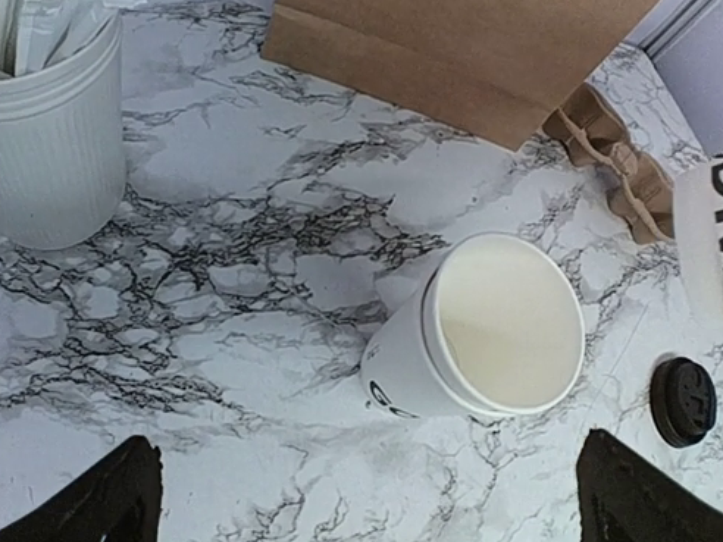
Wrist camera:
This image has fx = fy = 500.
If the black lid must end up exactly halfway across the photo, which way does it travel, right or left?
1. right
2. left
2. left
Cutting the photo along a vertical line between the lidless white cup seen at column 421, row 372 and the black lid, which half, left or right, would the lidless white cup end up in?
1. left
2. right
1. left
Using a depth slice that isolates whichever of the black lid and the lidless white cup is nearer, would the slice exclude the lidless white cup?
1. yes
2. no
2. no
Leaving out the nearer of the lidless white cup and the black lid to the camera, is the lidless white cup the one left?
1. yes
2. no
2. no
